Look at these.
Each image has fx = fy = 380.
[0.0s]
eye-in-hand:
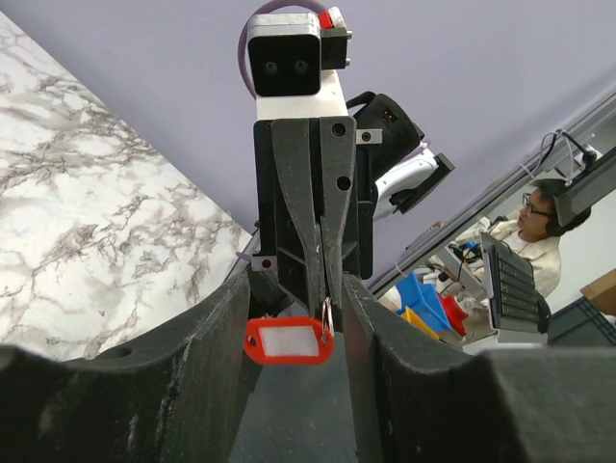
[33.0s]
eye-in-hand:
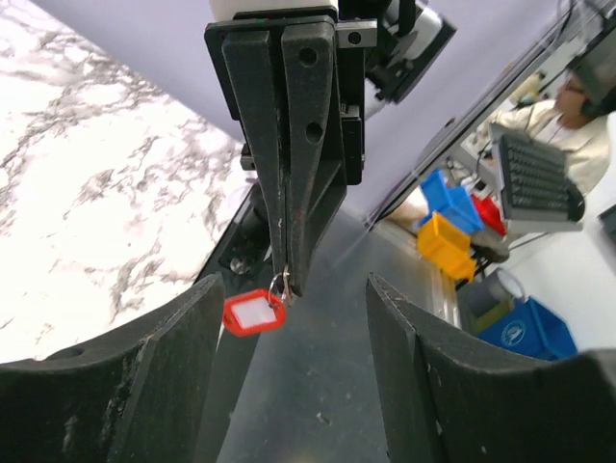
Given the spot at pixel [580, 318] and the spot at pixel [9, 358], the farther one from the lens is the spot at pixel [580, 318].
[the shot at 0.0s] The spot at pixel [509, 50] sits 691mm from the camera.
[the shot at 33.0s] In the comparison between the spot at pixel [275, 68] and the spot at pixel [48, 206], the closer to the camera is the spot at pixel [275, 68].
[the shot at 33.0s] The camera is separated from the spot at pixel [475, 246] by 1704mm.
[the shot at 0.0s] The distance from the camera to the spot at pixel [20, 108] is 606mm.
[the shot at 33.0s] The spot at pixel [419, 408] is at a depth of 77mm.
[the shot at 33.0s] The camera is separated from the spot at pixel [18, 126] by 570mm.
